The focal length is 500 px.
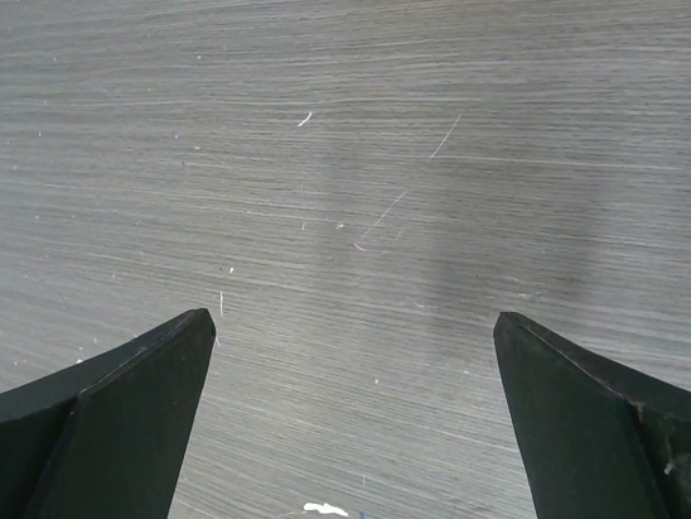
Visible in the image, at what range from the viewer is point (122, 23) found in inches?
15.24

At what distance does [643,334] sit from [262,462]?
9.58 inches

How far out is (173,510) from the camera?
0.36 meters

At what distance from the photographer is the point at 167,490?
0.391 ft

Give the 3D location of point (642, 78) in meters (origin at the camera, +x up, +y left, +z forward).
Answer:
(0.089, -0.146, 0.238)

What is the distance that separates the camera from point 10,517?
68 millimetres

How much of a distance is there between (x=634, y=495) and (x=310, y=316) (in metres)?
0.25

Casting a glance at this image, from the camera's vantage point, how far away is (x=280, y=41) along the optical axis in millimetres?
326

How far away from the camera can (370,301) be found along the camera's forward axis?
0.980 ft

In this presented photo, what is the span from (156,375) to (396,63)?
0.787 feet

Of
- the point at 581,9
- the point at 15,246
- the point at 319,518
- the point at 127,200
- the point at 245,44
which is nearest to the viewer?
the point at 581,9

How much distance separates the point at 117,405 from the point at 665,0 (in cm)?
28.6

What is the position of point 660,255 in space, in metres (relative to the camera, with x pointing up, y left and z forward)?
(0.002, -0.153, 0.235)

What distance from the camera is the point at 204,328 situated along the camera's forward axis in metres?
0.15

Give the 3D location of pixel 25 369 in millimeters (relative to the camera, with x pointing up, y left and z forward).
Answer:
(-95, 278, 433)

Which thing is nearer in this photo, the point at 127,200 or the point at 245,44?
the point at 245,44

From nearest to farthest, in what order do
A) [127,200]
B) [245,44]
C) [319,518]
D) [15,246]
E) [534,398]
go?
[534,398] → [319,518] → [245,44] → [127,200] → [15,246]

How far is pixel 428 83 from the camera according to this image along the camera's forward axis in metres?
0.28

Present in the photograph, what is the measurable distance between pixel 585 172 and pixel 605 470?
0.659 ft

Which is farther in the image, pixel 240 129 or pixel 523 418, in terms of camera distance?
pixel 240 129

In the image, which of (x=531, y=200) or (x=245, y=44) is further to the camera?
(x=245, y=44)

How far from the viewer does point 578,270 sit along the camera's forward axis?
0.25m

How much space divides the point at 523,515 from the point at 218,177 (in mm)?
281
